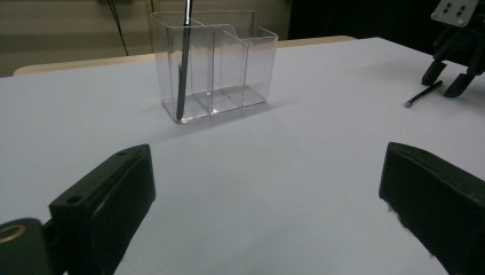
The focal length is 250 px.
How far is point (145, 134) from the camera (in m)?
0.252
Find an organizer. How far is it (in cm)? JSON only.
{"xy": [231, 45], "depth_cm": 25.1}
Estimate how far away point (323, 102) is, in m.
0.343
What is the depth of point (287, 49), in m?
0.516
